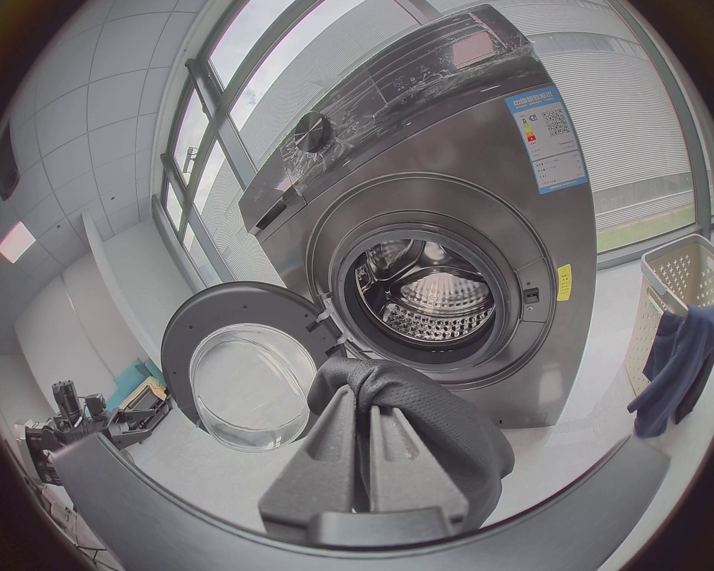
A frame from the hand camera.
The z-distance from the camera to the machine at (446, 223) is 0.236m.
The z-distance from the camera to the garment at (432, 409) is 0.069m.
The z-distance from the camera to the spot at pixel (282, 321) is 0.389m.
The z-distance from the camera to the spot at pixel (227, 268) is 2.318m.
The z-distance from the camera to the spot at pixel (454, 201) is 0.214m.
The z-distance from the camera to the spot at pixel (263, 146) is 1.141m.
